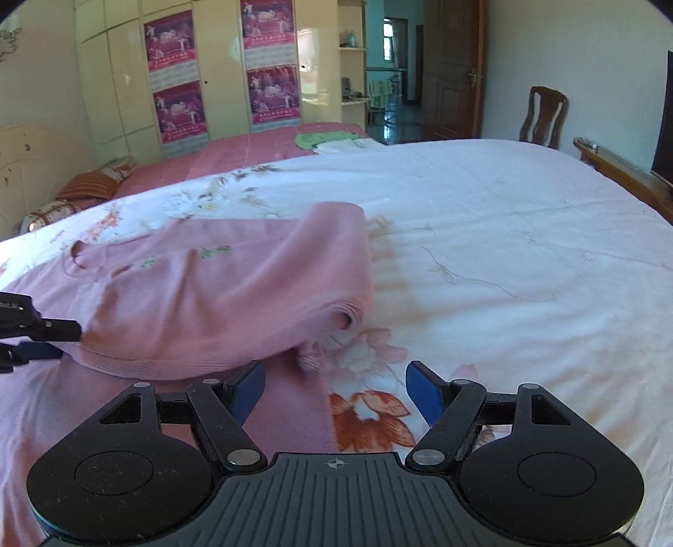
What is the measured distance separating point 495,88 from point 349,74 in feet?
4.279

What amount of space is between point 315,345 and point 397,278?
100 mm

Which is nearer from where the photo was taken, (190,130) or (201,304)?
(201,304)

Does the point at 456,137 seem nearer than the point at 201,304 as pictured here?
No

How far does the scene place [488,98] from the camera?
2.195 meters

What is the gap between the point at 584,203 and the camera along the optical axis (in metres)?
0.354

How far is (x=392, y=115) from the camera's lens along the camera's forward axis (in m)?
3.797

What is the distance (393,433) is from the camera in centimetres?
16.2

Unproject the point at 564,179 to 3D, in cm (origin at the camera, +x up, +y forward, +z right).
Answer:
(19.4, 41.7, 39.6)

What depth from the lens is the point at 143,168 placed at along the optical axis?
168.3 cm

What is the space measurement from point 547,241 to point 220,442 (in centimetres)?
35.5

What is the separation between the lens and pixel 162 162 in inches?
67.30

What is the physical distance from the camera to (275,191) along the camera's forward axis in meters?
0.401

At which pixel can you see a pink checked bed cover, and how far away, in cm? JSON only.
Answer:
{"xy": [236, 152], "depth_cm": 145.1}

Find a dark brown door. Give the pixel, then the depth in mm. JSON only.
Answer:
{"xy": [452, 72], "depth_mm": 2324}

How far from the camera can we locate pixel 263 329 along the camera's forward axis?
18.6 centimetres

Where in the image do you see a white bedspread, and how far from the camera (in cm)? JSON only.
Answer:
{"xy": [505, 253], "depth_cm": 27.6}

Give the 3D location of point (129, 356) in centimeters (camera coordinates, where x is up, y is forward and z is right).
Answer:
(-4.9, 19.1, -15.3)

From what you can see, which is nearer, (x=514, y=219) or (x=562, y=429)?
(x=562, y=429)

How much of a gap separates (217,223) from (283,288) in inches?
7.11
